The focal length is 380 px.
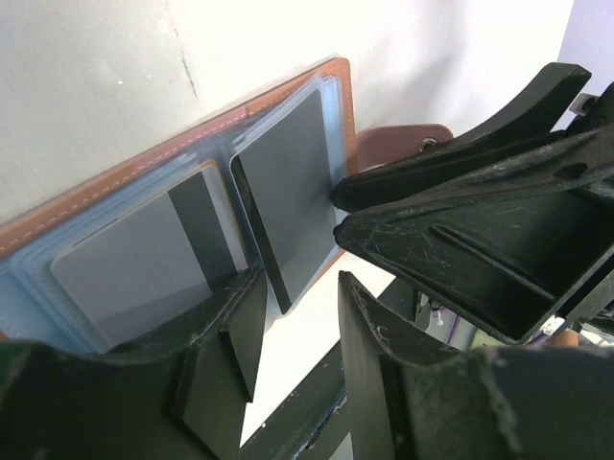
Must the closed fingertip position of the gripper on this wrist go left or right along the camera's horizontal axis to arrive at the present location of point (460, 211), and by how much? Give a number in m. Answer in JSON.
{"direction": "right", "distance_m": 0.057}

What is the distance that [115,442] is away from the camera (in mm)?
44

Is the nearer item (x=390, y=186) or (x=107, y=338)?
(x=107, y=338)

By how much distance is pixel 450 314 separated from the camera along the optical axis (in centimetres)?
48.5

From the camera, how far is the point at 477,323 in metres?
0.141

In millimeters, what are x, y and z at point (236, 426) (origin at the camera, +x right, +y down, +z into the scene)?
(-19, 49, 94)

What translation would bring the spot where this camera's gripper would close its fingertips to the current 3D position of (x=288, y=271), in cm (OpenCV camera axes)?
(-0.6, 0.1, 1.7)

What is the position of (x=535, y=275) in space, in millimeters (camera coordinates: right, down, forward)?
(82, 15, 136)

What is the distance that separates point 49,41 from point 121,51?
0.051 ft

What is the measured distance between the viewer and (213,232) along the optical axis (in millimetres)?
125

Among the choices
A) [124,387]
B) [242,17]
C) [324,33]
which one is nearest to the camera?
[124,387]

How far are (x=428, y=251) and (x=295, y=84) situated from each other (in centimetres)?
7.9

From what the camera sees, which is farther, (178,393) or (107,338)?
(107,338)

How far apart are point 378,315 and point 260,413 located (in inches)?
6.04

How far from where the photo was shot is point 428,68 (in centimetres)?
21.9

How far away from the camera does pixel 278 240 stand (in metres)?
0.155

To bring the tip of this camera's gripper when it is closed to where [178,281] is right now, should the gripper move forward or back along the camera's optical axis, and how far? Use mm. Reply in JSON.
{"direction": "back", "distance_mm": 29}

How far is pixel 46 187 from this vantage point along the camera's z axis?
91 mm

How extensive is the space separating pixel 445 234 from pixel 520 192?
27 mm

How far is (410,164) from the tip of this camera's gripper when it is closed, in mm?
72

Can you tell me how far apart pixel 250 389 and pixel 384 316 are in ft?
0.159

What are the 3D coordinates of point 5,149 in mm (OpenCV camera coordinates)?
(-68, -19, 83)

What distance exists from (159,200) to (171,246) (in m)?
0.016

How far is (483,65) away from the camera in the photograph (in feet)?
0.924

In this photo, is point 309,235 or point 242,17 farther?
point 309,235

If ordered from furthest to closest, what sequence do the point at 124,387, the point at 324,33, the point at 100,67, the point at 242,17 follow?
the point at 324,33 → the point at 242,17 → the point at 100,67 → the point at 124,387

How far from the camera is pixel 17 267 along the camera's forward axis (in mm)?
85
